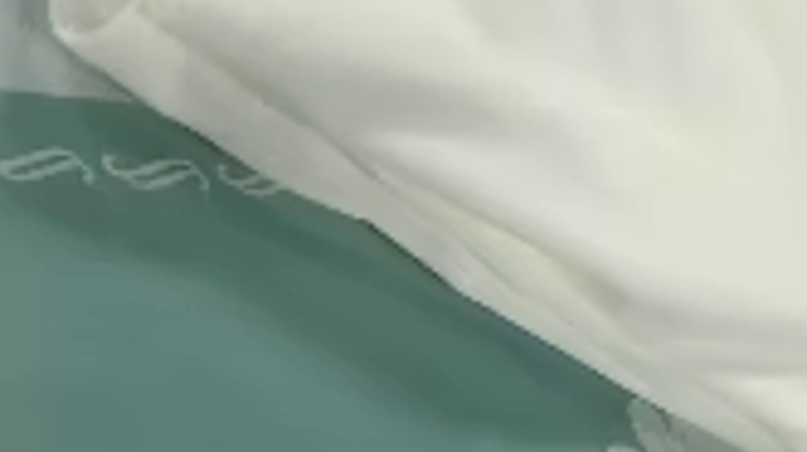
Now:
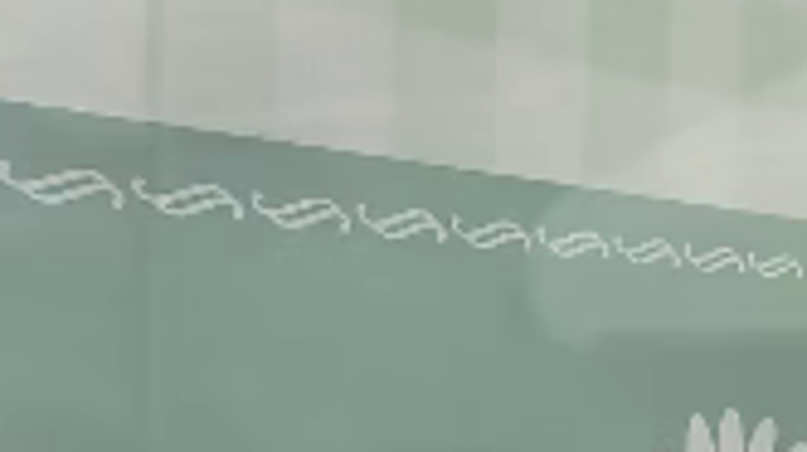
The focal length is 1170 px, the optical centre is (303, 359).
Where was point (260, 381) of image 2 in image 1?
[235, 342]
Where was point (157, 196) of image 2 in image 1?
[128, 172]
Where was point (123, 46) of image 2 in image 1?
[87, 31]
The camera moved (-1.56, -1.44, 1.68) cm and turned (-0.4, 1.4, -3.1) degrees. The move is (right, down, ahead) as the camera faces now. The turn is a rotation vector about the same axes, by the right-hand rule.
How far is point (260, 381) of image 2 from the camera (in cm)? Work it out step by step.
In image 1: (235, 342)
Lens distortion: small
Corrected for the turn = (235, 342) rotated by (0.4, -1.4, 3.1) degrees = (208, 329)
Disparity in x = 208 - 260 = -52 px
Pixels from centre = 208 - 303 = -95 px
Depth = (focal length * move right - pixels from centre * move ahead) / disparity = (1170 * (-1.56) - (-95) * 1.68) / (-52) = (-1825.2 - (-159.6)) / (-52) = -1665.6 / (-52) = 32.0 cm
